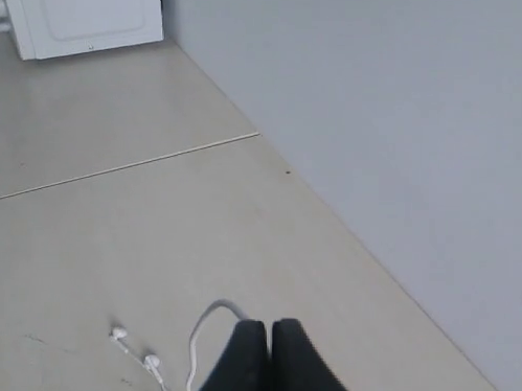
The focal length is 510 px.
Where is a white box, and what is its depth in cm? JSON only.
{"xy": [85, 16], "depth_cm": 103.8}
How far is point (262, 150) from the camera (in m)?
0.870
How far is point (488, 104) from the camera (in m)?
0.466
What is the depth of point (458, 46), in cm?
47.5
